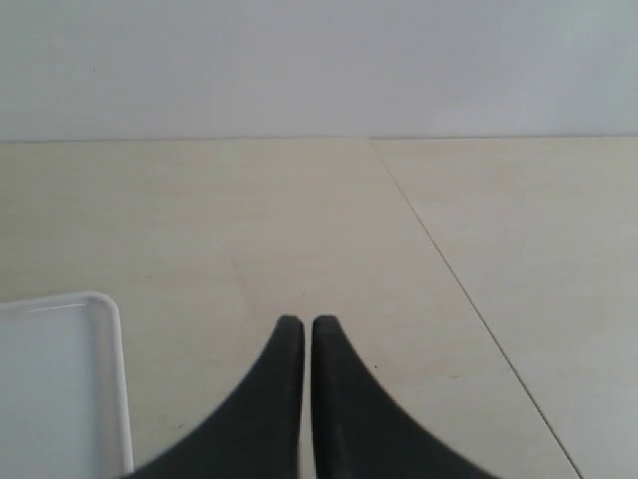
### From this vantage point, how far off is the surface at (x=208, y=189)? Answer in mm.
~636 millimeters.

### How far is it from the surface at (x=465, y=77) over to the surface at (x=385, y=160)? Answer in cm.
~17.6 centimeters.

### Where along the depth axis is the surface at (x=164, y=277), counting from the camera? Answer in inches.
~20.4 inches.

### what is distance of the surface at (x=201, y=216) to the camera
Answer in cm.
~59.7 centimeters.

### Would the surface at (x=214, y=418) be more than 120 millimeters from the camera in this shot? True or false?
False.

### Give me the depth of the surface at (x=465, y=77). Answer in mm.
~763 millimeters.

